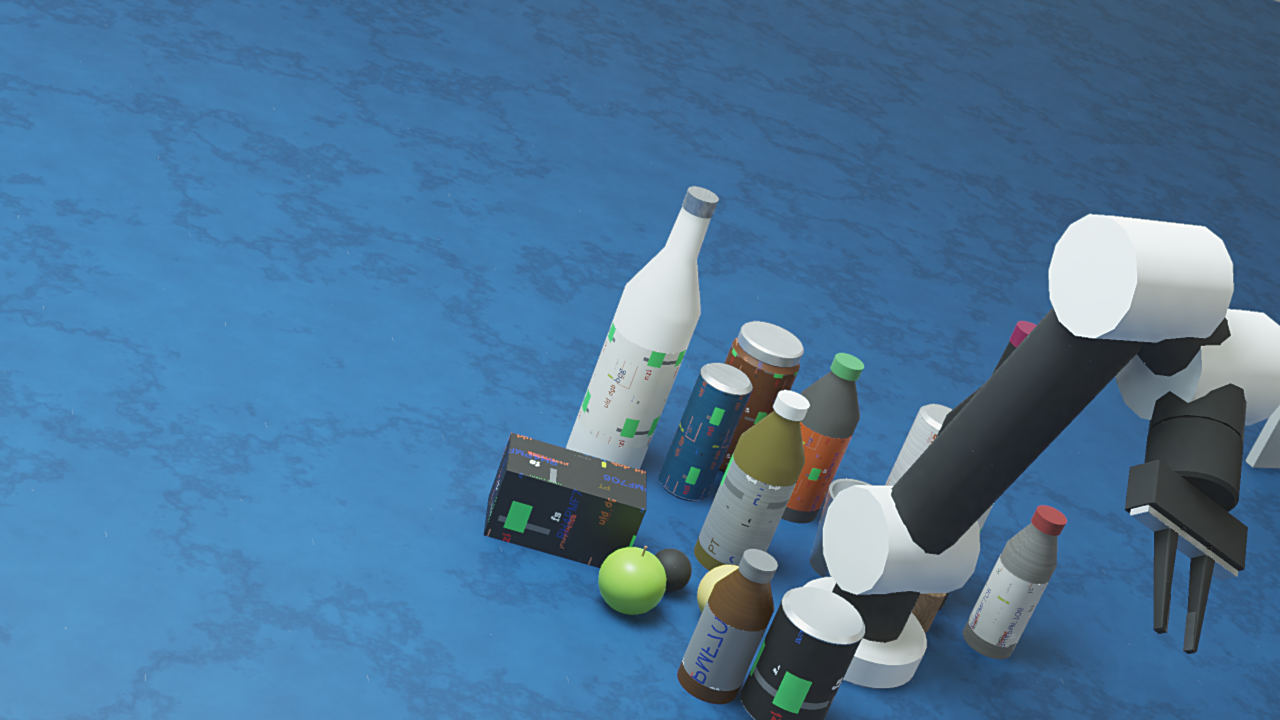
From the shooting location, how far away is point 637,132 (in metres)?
2.822

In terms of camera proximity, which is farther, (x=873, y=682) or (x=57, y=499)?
(x=873, y=682)

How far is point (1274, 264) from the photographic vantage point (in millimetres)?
3247

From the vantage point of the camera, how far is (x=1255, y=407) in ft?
5.372

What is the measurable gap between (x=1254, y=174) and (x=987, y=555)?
5.932 feet

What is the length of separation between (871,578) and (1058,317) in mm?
314

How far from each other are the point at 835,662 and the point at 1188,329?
395 mm

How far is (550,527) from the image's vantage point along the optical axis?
1.820 m

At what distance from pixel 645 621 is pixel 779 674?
0.513 feet

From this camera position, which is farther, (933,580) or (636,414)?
(636,414)

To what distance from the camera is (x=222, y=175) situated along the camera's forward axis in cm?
227.9

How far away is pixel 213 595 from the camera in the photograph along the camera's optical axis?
5.324ft

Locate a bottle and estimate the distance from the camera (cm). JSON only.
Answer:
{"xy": [755, 486], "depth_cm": 185.0}

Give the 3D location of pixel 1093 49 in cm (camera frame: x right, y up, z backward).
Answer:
(90.7, 62.1, -405.2)

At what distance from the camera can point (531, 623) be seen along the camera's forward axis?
173.3cm

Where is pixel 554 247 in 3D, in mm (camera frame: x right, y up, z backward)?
(-102, 134, -2405)

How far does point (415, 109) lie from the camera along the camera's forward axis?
2630 millimetres

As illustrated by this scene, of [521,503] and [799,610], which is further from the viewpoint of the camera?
[521,503]
